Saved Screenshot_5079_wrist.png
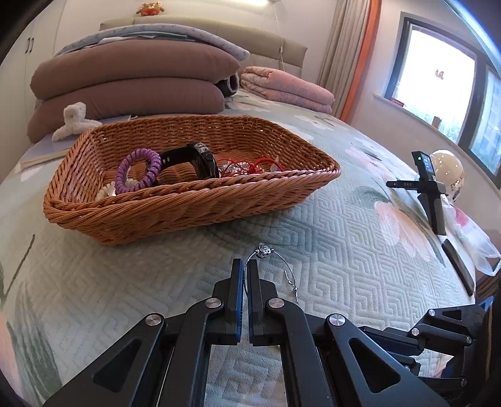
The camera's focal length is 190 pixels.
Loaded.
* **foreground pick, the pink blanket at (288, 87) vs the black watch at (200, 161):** The black watch
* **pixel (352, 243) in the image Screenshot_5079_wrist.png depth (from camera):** 20.7 centimeters
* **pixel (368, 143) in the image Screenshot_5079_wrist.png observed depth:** 84.8 centimeters
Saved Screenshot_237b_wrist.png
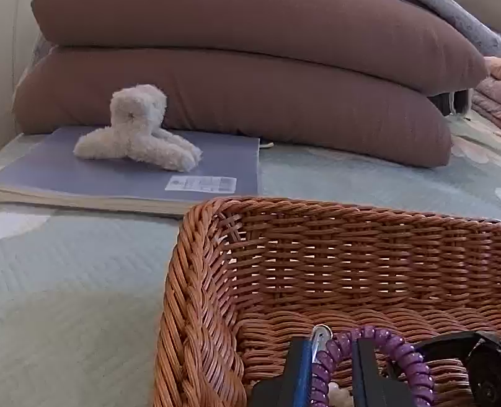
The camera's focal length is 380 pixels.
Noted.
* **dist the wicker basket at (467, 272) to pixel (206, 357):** 18.9 centimeters
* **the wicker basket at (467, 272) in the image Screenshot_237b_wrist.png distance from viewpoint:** 22.6 centimeters
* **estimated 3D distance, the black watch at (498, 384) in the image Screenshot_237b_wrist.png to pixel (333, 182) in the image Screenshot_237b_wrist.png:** 30.1 centimeters
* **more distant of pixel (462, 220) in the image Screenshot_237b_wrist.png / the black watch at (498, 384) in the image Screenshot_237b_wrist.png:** Pixel (462, 220) in the image Screenshot_237b_wrist.png
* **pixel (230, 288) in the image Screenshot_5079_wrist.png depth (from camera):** 9.3 centimeters
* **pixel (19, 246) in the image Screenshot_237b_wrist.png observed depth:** 25.6 centimeters
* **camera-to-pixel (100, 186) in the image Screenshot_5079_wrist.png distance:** 17.3 centimeters
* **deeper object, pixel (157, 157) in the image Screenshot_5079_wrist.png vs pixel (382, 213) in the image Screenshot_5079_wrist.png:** Pixel (382, 213) in the image Screenshot_5079_wrist.png
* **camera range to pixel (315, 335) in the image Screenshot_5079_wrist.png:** 6.4 centimeters
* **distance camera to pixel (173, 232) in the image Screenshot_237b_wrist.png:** 29.1 centimeters
